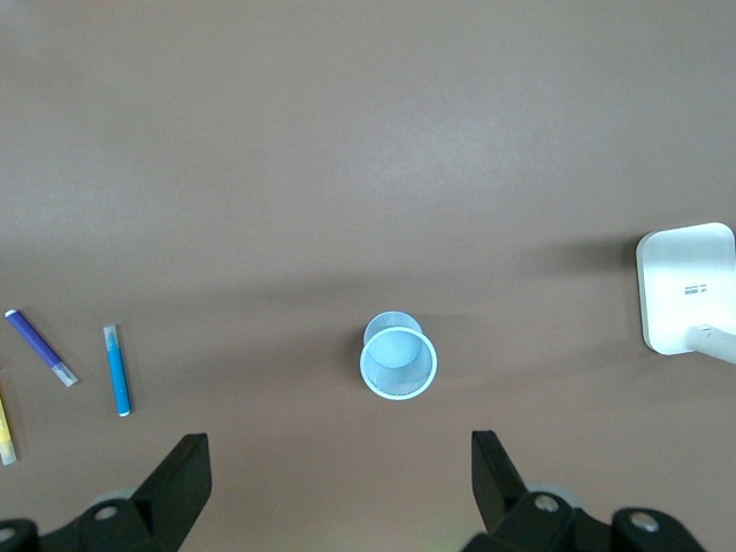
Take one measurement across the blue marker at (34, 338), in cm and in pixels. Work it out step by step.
True size ≈ 13.1 cm
Edge pixels: (9, 310), (73, 383)
Size in pixels = √((73 - 9)² + (383 - 310)²) = 97 px
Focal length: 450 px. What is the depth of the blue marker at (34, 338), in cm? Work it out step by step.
Distance = focal length × true size / size in pixels = 450 × 13.1 / 97 = 60.8 cm
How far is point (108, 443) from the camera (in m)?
0.648
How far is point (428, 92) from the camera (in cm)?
56.8
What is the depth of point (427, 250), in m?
0.597
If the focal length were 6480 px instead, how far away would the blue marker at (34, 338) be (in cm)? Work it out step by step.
Distance = focal length × true size / size in pixels = 6480 × 13.1 / 97 = 875.1 cm
